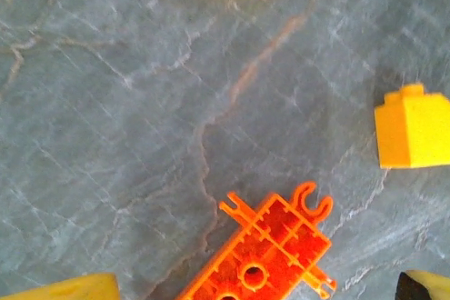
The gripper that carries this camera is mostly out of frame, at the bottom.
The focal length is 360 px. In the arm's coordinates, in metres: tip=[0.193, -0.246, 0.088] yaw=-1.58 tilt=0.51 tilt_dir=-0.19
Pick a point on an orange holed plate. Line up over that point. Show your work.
Orange holed plate: pixel (244, 294)
Going straight down, the gripper lands at: (240, 246)
Gap right in the picture: about 0.001 m
Gap up in the picture: about -0.021 m
Picture right, in the arm's axes = (cos(yaw), sin(yaw)) = (cos(-1.58), sin(-1.58)) = (-0.009, -1.000)
Picture up, in the arm's axes = (-sin(yaw), cos(yaw)) = (1.000, -0.009)
Move = gap right * picture right + gap up * picture up = 0.001 * (-0.009, -1.000) + (-0.021) * (1.000, -0.009) = (-0.021, -0.001) m
Target = tip + move = (0.193, -0.246) + (-0.021, -0.001) = (0.172, -0.247) m
Length of the move = sqrt((-0.021)^2 + (-0.001)^2) = 0.021 m
Lined up to begin with (within 0.02 m)? 0.021 >= 0.02, so no
